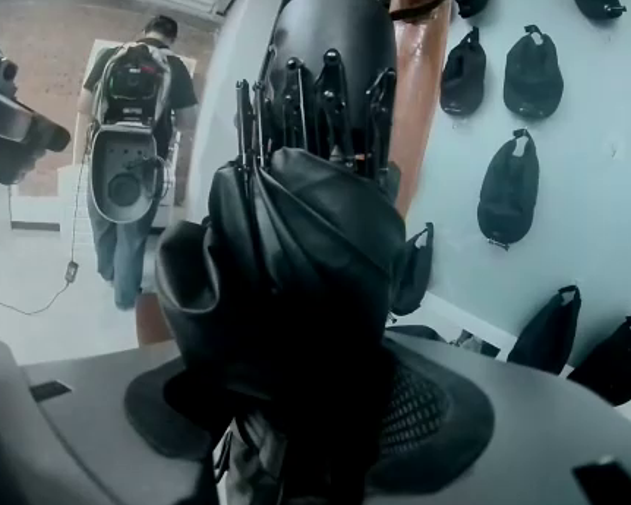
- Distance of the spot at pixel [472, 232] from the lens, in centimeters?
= 52.1
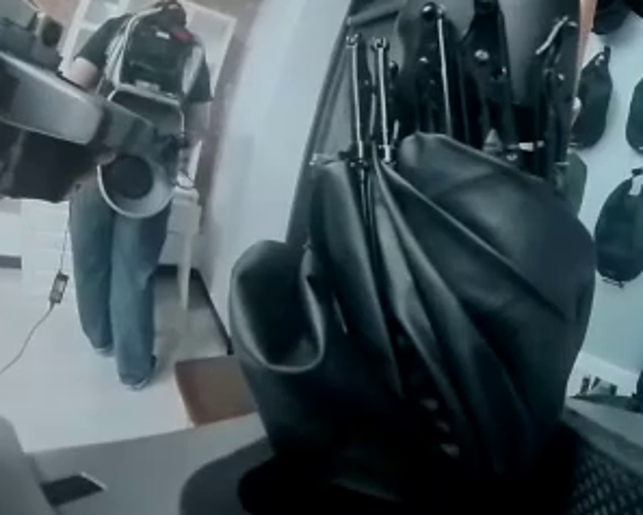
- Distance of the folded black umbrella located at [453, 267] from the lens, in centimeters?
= 6.7
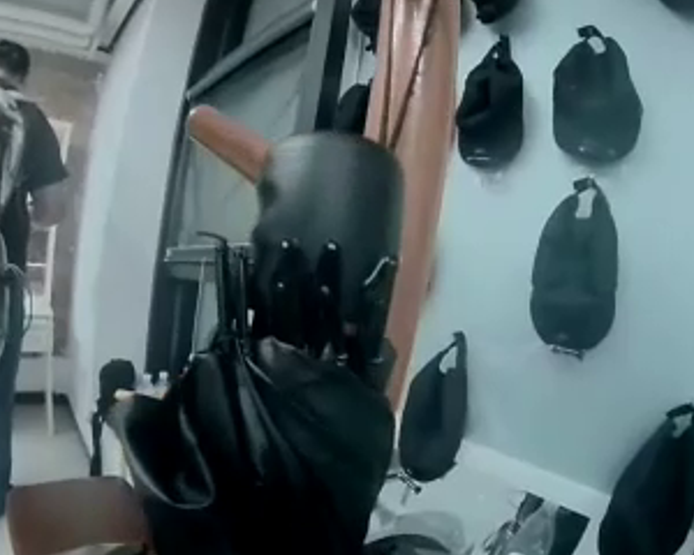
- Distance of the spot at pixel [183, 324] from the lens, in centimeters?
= 162.8
